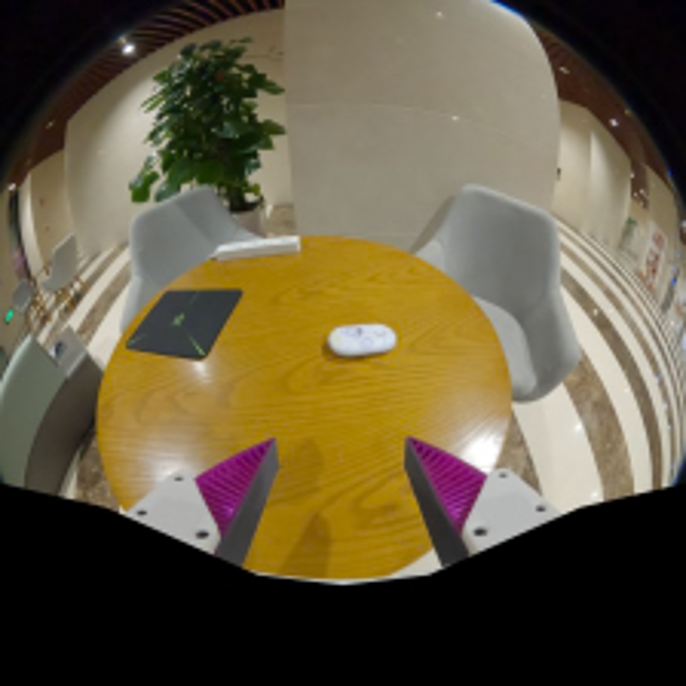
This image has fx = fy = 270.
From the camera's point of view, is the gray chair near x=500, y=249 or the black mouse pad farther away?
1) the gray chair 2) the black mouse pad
1
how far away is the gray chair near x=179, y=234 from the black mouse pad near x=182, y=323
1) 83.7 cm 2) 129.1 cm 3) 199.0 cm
1
